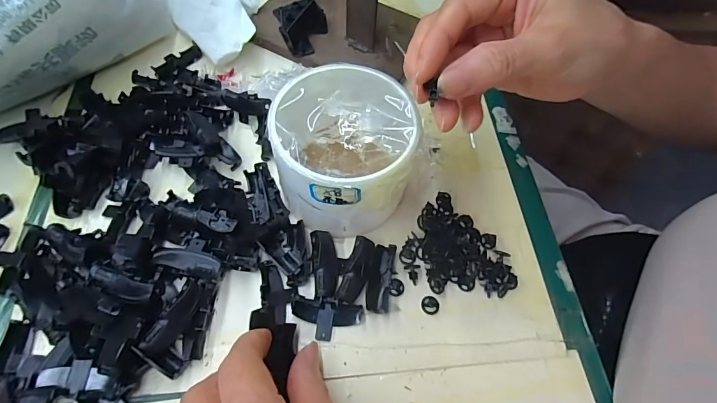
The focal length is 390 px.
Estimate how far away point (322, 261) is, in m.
0.239
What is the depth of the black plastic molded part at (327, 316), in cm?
22.9
